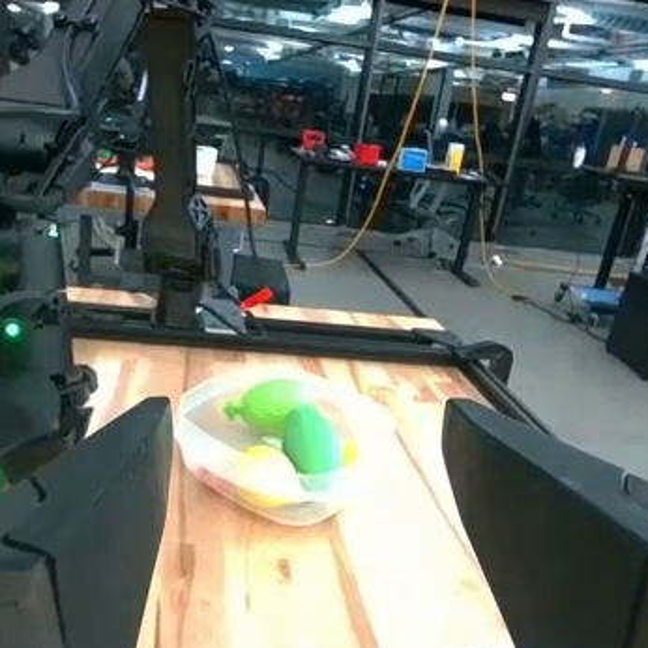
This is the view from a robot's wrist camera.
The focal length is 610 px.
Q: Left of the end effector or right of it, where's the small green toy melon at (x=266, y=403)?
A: left
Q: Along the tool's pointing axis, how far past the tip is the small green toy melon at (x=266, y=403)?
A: 37.6 centimetres
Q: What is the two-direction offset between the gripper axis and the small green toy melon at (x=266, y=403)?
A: left 1.3 centimetres, down 19.9 centimetres
